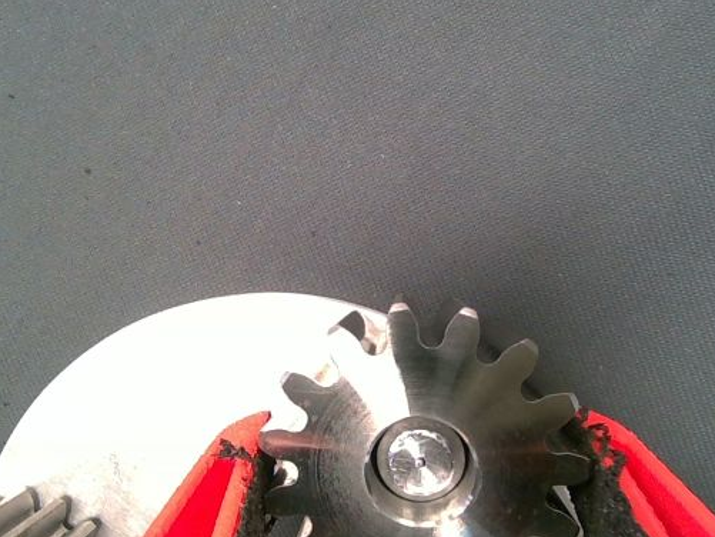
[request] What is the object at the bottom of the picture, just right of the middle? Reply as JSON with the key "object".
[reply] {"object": "metal gear"}
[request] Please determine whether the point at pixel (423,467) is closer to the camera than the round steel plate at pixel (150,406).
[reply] yes
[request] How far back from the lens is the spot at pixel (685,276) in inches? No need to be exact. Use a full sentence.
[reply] Along the camera's viewing axis, the spot at pixel (685,276) is 5 inches out.
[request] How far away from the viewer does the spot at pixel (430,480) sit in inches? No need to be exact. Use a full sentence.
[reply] As far as I can tell, the spot at pixel (430,480) is 3 inches from the camera.
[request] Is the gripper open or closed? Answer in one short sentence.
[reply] The gripper is partly open, with its red fingers apart on either side of a gear.
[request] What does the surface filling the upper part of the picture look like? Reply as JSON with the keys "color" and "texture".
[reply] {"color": "dark gray", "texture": "finely woven, like fabric"}
